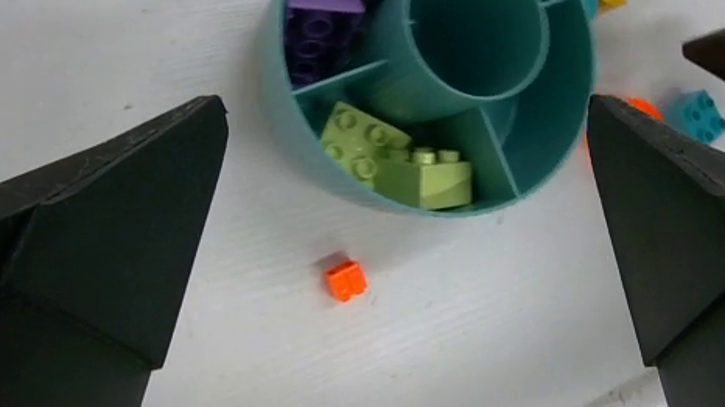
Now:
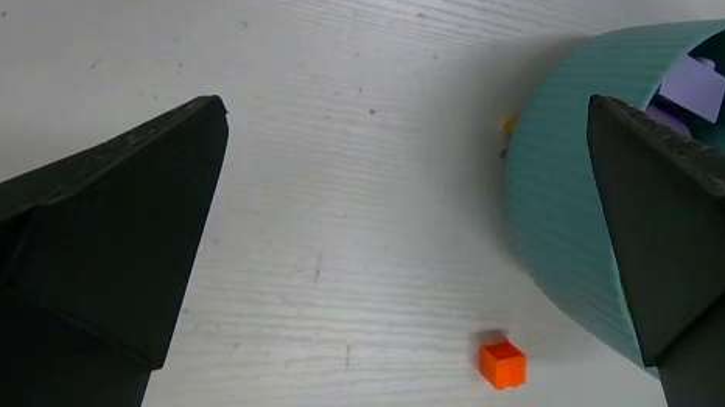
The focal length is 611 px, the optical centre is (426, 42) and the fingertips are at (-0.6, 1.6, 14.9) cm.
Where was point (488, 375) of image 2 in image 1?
[333, 293]
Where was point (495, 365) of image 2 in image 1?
[333, 280]
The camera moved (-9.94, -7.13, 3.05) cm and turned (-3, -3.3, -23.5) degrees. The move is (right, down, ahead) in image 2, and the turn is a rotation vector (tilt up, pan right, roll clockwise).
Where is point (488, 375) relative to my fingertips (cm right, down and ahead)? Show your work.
Match in image 1: (333, 293)
Lens distortion: small
Without the rotation = (333, 293) rotated by (3, 3.3, 23.5) degrees = (286, 206)
Parallax in x = 286 - 488 = -202 px
Pixels from centre = 286 - 426 = -140 px
Depth = (focal length * move right - pixels from centre * move ahead) / parallax = (611 * (-9.94) - (-140) * 3.05) / (-202) = (-6073.34 - (-427)) / (-202) = -5646.34 / (-202) = 28.0 cm
Right of the camera ~ 2.9 cm
Down from the camera ~ 15.5 cm
From the fingertips = (right, down, depth) - fingertips = (2.9, 15.5, 28.0) - (-0.6, 1.6, 14.9) = (3.5, 13.9, 13.1) cm
Would closing now pinch that exact spot? no
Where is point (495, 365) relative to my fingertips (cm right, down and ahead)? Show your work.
Match in image 1: (333, 280)
Lens distortion: small
Without the rotation = (333, 280) rotated by (3, 3.3, 23.5) degrees = (291, 194)
Parallax in x = 291 - 495 = -204 px
Pixels from centre = 291 - 426 = -135 px
Depth = (focal length * move right - pixels from centre * move ahead) / parallax = (611 * (-9.94) - (-135) * 3.05) / (-204) = (-6073.34 - (-411.75)) / (-204) = -5661.59 / (-204) = 27.8 cm
Right of the camera ~ 3.2 cm
Down from the camera ~ 14.9 cm
From the fingertips = (right, down, depth) - fingertips = (3.2, 14.9, 27.8) - (-0.6, 1.6, 14.9) = (3.8, 13.3, 12.9) cm
Would closing now pinch that exact spot? no
